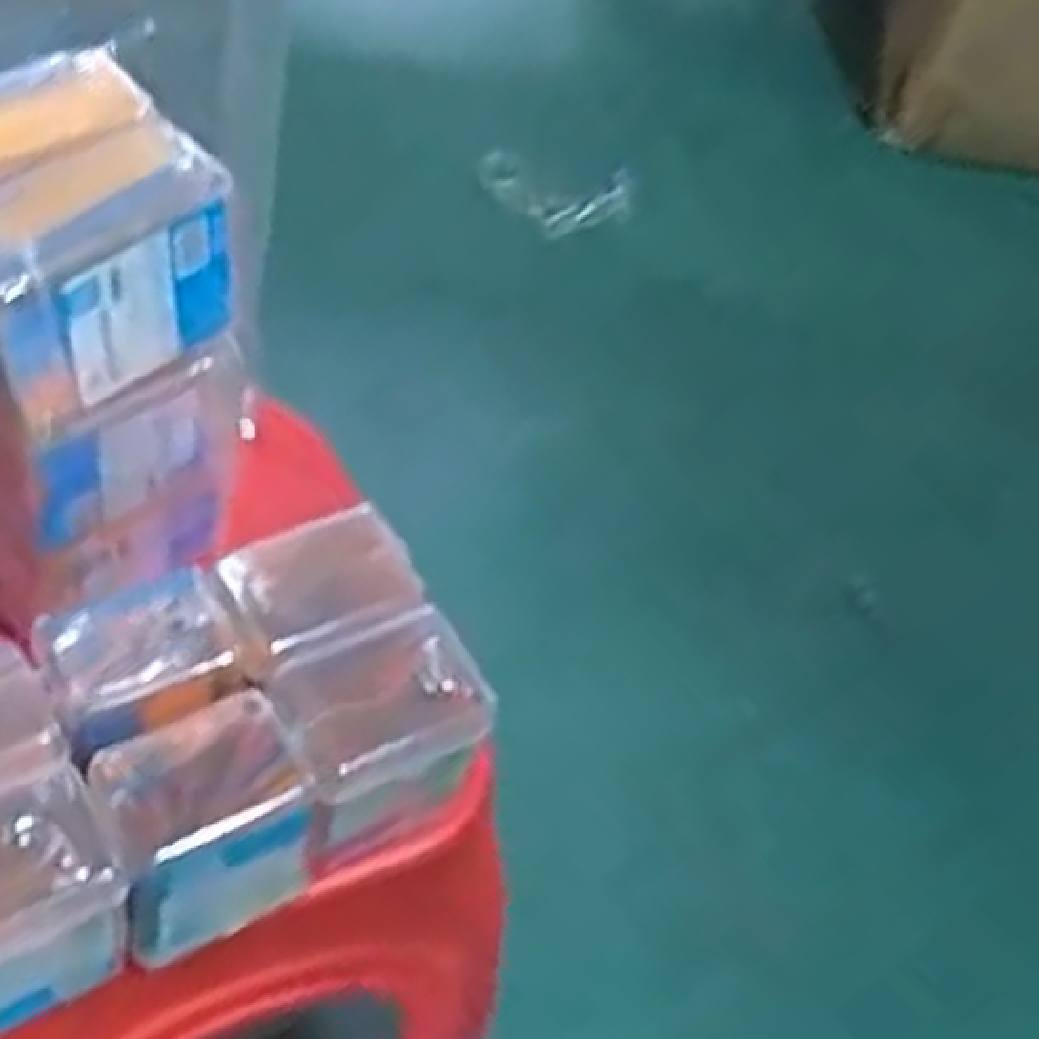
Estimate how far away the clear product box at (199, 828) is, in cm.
57.4
